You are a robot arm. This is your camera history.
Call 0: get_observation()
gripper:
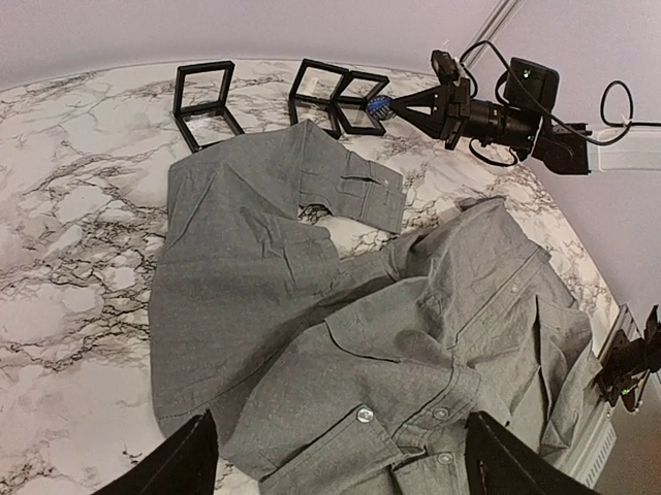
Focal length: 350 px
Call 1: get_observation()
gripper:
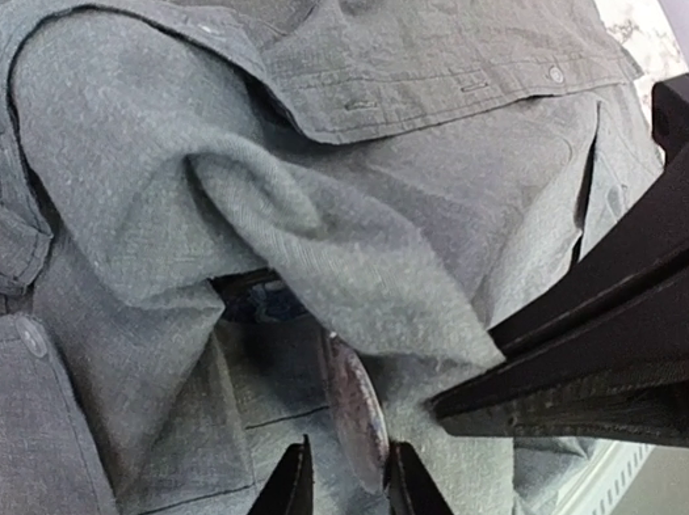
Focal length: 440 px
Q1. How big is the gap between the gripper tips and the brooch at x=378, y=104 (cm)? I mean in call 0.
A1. Approximately 44.2 centimeters.

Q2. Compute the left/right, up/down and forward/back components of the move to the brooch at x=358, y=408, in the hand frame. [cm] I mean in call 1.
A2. 0.1 centimeters right, 1.4 centimeters up and 0.5 centimeters forward from the fingertips.

